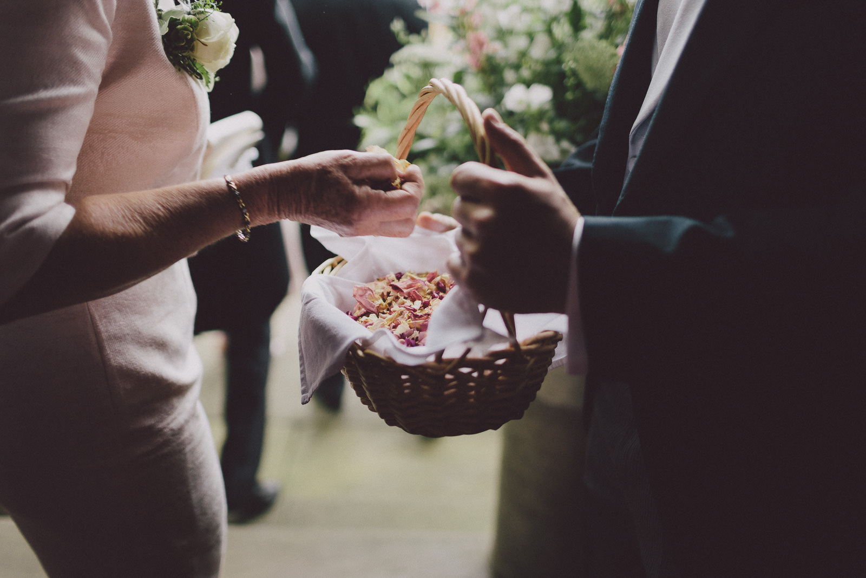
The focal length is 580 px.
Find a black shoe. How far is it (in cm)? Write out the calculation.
Location: (253, 502)
Edges: (229, 518), (279, 485)
Size in the image = sqrt((279 - 229)^2 + (518 - 485)^2) = 60 px
True size: about 13.8 cm
Distance from the camera = focal length * true size / size in the image = 580 * 13.8 / 60 = 133.4 cm
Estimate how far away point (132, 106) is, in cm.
58.3
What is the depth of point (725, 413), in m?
0.479
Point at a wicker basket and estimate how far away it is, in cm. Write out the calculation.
Location: (461, 375)
Edges: (444, 79), (451, 435)
Size in the image = sqrt((451 - 444)^2 + (435 - 79)^2) = 356 px
True size: about 34.2 cm
Distance from the camera = focal length * true size / size in the image = 580 * 34.2 / 356 = 55.7 cm
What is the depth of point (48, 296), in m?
0.501
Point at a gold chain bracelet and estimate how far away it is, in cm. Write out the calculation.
Location: (242, 207)
Edges: (229, 175), (248, 240)
Size in the image = sqrt((248 - 229)^2 + (240 - 175)^2) = 68 px
True size: about 7.0 cm
Distance from the camera = focal length * true size / size in the image = 580 * 7.0 / 68 = 59.7 cm
